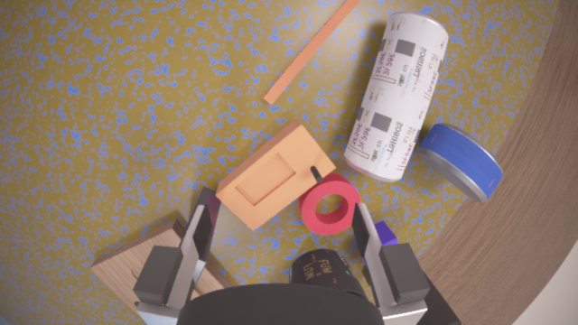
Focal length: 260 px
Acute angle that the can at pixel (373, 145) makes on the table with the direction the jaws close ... 72 degrees
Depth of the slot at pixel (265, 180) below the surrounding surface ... 5 mm
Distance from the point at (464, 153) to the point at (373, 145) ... 77 mm
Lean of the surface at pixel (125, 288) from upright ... 90 degrees
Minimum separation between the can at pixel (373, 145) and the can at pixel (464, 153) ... 14 mm
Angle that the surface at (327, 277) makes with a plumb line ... 2 degrees
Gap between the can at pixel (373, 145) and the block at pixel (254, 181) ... 10 mm
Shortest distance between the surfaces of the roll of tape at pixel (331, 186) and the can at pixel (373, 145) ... 18 mm
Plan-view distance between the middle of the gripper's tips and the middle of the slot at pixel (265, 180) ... 10 mm
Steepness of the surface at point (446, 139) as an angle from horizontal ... 78 degrees
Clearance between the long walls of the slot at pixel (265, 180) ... 23 mm
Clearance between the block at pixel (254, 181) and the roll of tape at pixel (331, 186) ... 6 mm
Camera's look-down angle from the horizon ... 69 degrees
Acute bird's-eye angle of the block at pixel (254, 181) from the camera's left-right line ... 39 degrees
